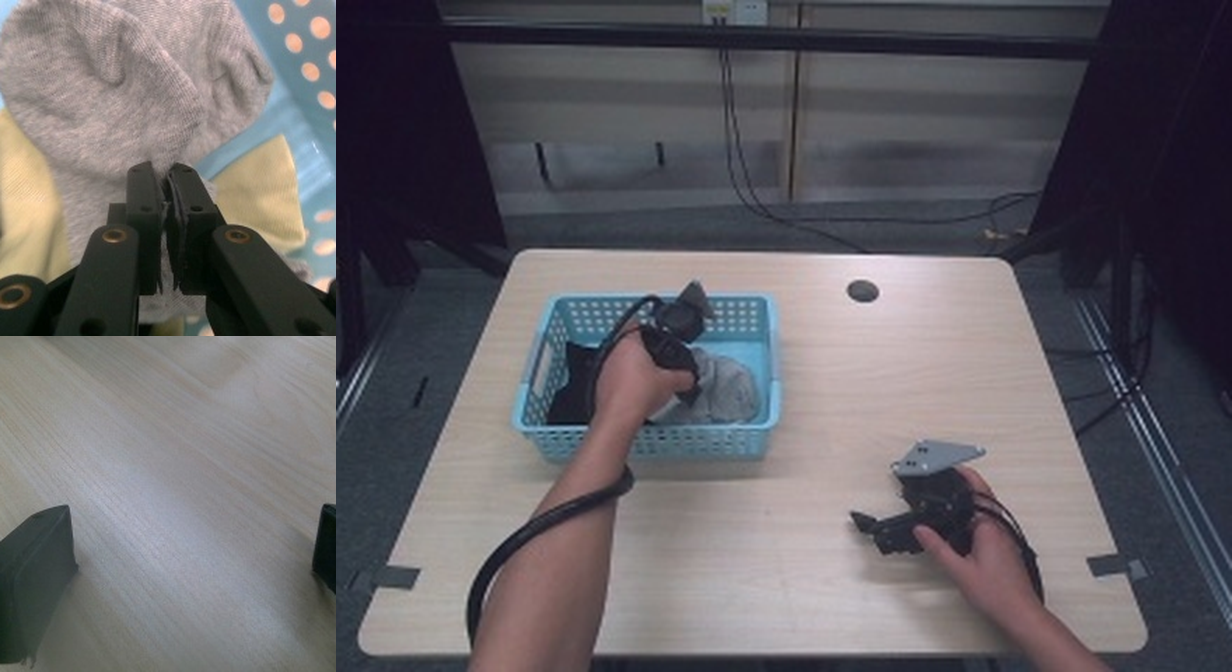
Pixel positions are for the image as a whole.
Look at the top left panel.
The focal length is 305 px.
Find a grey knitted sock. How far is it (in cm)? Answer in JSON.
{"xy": [128, 105], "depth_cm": 10.8}
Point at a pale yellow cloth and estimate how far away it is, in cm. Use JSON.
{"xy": [23, 203], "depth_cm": 13.8}
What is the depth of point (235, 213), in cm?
13.6
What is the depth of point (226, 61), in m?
0.110
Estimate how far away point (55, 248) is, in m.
0.138
